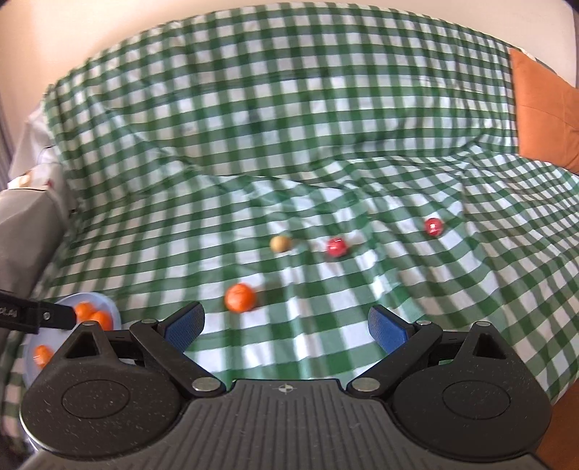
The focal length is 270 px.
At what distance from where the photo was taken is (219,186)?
534 millimetres

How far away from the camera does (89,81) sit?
0.45 meters

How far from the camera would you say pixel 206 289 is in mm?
367

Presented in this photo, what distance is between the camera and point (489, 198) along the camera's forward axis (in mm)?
469

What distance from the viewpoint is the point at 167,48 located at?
45.8cm

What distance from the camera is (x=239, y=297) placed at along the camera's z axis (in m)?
0.32

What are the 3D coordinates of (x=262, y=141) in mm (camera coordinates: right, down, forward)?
(-56, -226, 579)

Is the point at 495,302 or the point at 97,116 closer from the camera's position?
the point at 495,302

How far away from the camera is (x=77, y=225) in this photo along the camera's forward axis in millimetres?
497

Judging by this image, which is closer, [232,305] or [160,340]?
[160,340]

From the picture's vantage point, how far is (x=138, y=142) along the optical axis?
53.6cm

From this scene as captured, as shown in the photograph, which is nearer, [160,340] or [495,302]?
[160,340]

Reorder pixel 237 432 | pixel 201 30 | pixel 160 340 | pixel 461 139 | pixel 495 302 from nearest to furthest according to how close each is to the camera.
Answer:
1. pixel 237 432
2. pixel 160 340
3. pixel 495 302
4. pixel 201 30
5. pixel 461 139

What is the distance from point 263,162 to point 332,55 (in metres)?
0.31

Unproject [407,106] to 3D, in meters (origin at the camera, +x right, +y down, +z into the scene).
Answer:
(0.299, -0.339, 0.565)

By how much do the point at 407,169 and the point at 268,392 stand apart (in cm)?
60.5

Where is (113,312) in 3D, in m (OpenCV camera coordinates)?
(-0.239, 0.096, 0.307)

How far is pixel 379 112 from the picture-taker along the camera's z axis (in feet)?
1.87

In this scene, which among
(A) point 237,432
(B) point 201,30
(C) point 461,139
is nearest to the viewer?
(A) point 237,432

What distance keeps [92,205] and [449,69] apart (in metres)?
1.01

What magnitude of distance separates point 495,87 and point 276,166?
752 mm

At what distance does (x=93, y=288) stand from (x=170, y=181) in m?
0.28

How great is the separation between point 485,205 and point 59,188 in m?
0.95
